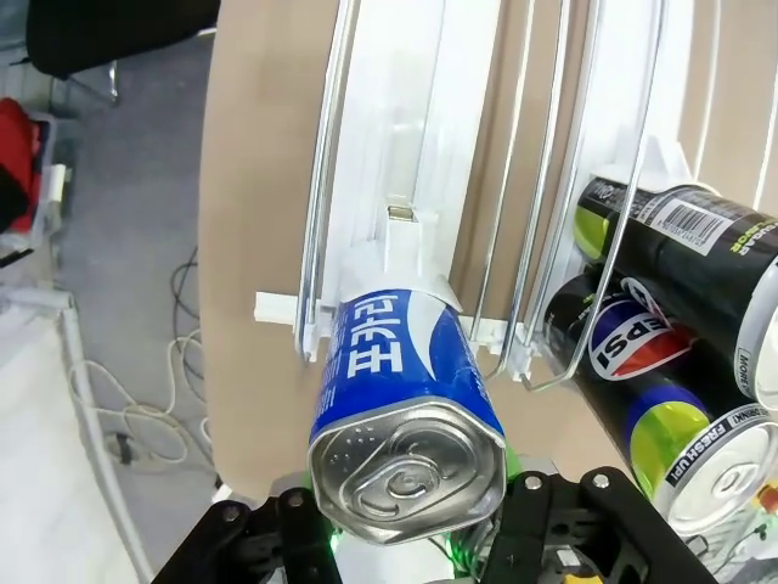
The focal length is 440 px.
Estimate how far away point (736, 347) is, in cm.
10.1
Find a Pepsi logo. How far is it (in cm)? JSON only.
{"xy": [633, 340], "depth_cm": 16.2}
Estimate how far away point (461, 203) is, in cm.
21.4
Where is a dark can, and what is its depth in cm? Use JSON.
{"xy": [700, 252], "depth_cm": 11.9}
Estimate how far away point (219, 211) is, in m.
0.21
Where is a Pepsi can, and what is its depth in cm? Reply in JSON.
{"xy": [406, 450], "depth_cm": 10.5}
